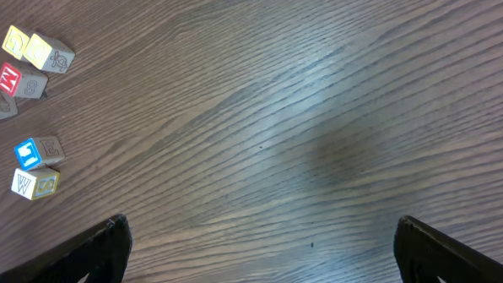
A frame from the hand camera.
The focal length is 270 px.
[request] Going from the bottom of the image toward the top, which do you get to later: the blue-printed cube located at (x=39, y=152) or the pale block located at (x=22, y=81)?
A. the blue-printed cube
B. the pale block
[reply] B
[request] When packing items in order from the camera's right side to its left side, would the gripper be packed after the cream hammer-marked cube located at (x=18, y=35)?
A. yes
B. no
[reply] B
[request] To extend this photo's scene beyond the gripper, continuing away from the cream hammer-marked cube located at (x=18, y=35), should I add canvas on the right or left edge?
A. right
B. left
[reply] A
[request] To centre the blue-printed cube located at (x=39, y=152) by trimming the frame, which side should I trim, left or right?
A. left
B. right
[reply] B
